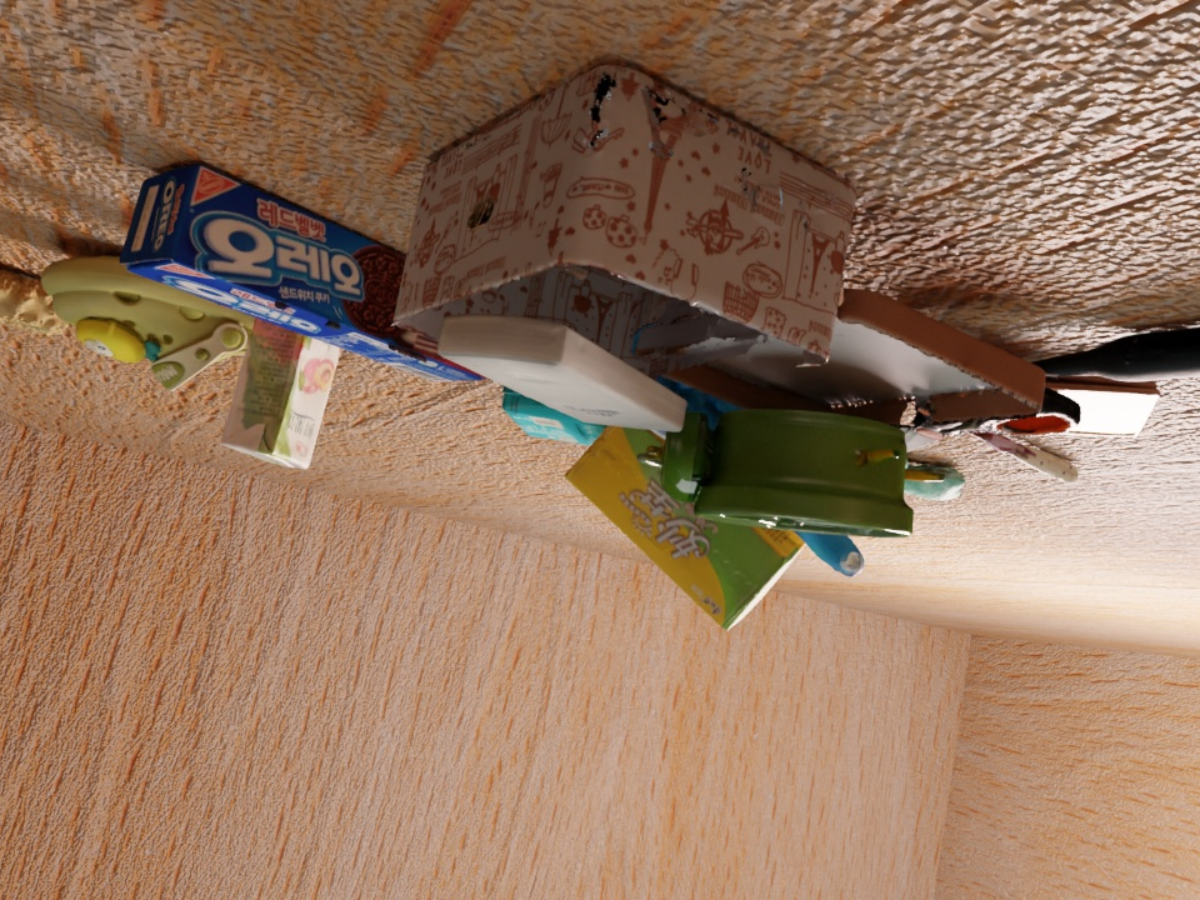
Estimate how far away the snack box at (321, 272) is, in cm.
66.2
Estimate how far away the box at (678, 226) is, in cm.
52.8
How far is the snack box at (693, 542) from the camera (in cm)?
86.9
